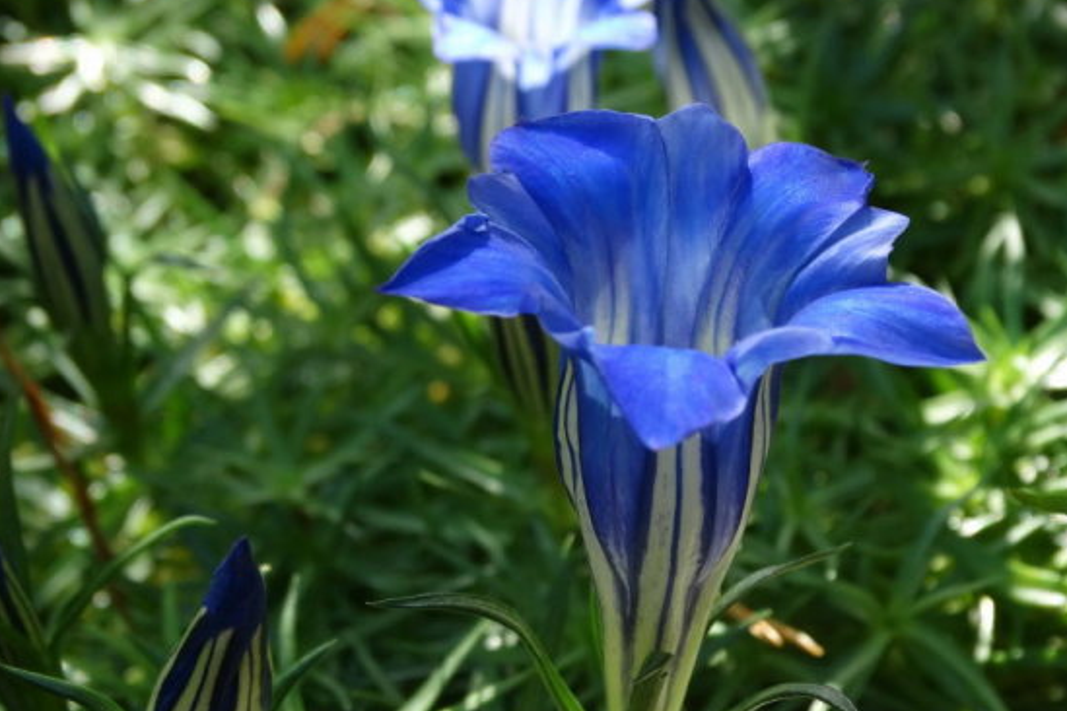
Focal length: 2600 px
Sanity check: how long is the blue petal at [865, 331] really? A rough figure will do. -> Around 17 mm
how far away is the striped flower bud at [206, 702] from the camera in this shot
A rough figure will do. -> Around 208 mm
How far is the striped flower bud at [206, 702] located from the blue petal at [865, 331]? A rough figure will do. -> Around 63 mm
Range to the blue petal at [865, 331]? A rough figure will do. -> Around 183 mm
